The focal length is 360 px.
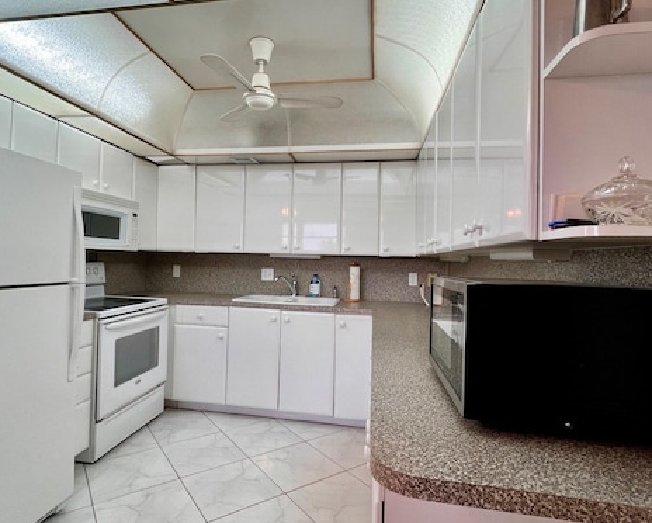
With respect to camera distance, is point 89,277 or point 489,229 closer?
point 489,229

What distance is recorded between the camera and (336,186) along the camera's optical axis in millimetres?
2971

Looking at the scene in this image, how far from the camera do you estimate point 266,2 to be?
1.68 meters

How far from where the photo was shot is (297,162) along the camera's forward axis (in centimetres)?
301

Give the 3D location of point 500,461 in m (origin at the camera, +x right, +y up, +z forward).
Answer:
(0.32, -0.36, 0.66)

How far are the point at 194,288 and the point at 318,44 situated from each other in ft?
7.82

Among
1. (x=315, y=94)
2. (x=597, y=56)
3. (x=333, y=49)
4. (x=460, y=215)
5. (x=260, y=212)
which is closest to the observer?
(x=597, y=56)

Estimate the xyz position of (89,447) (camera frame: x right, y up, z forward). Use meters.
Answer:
(-1.37, -1.07, 2.18)

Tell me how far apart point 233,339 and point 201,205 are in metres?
1.19

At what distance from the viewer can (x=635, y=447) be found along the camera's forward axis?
725mm

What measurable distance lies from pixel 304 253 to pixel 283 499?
1.71 metres

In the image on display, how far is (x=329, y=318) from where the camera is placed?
8.84ft

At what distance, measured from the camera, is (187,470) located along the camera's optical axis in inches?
84.2

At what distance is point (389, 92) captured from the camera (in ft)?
8.19

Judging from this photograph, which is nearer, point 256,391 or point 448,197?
point 448,197

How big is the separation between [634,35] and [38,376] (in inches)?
86.7

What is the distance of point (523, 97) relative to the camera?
807 millimetres

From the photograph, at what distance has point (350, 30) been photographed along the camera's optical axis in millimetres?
1902

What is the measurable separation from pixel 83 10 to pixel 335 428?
9.03 feet

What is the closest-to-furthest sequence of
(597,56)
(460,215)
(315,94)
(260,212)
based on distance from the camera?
1. (597,56)
2. (460,215)
3. (315,94)
4. (260,212)

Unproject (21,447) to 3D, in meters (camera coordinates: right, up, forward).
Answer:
(-1.24, -0.75, 1.54)

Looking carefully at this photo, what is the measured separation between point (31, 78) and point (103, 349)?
4.92 feet

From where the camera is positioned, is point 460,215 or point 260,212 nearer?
point 460,215
